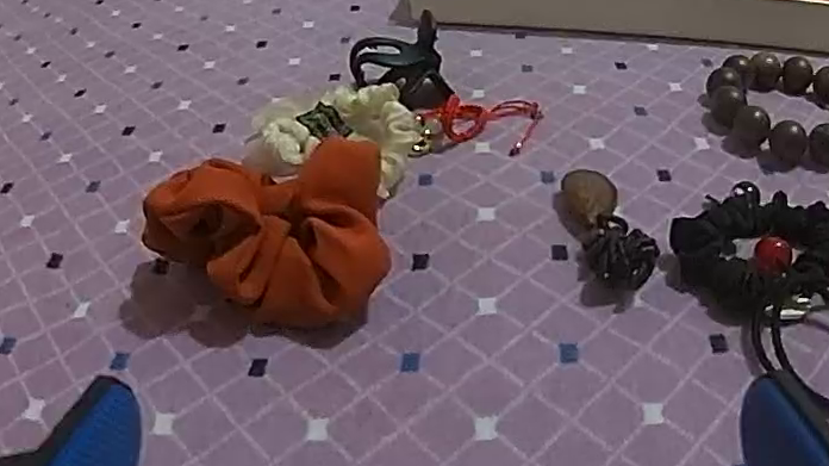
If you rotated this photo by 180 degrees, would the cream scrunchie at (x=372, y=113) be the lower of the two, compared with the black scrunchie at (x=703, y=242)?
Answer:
Yes.
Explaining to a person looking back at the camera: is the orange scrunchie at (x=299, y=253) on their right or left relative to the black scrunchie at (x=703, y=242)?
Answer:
Right.
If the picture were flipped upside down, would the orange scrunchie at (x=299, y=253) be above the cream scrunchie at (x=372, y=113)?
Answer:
Yes.
